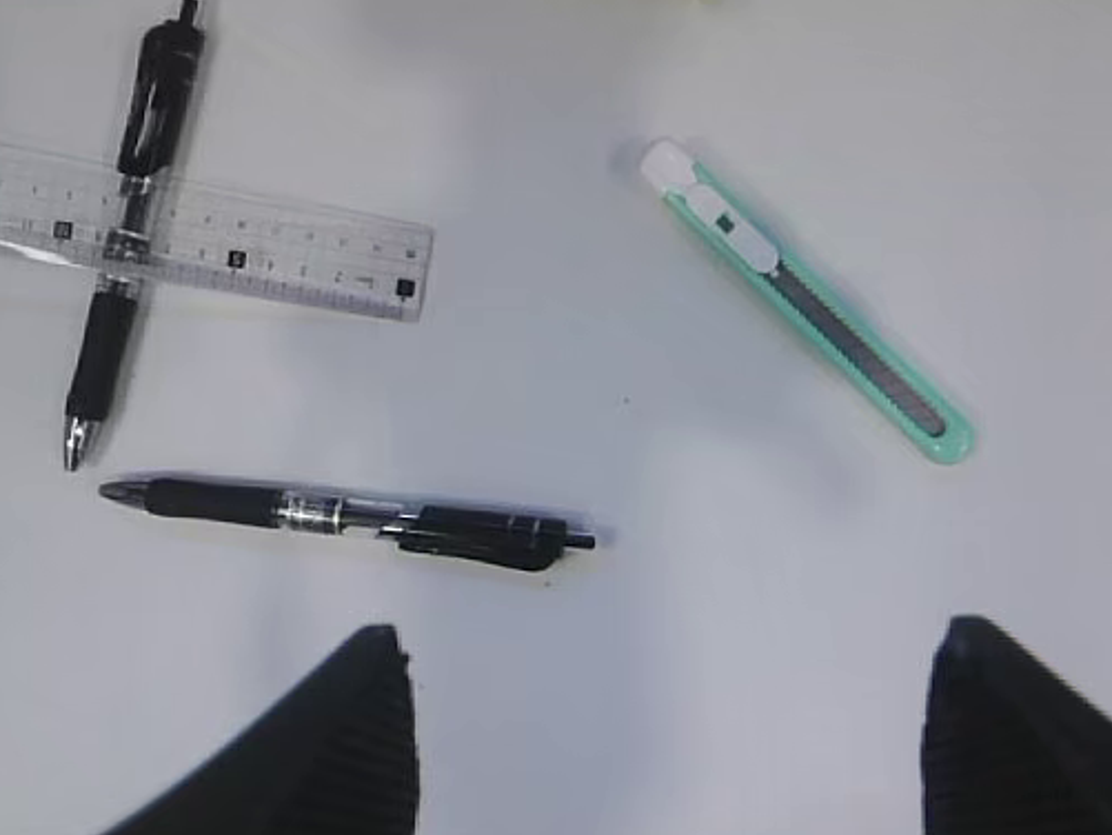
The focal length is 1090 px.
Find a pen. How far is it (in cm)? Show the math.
Pixel: (347, 514)
Opposite edges: (101, 486), (594, 548)
Apparent span = √((594 - 101)² + (548 - 486)²) = 497 px
Actual span ≈ 14.8 cm
Distance from the camera = focal length × actual span / apparent span = 1090 × 14.8 / 497 = 32.5 cm
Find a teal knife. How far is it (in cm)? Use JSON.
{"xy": [811, 300], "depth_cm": 31.8}
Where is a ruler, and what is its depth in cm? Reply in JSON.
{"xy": [200, 236], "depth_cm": 33.3}
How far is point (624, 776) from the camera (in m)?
0.320
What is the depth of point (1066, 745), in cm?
9.0
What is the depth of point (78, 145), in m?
0.339
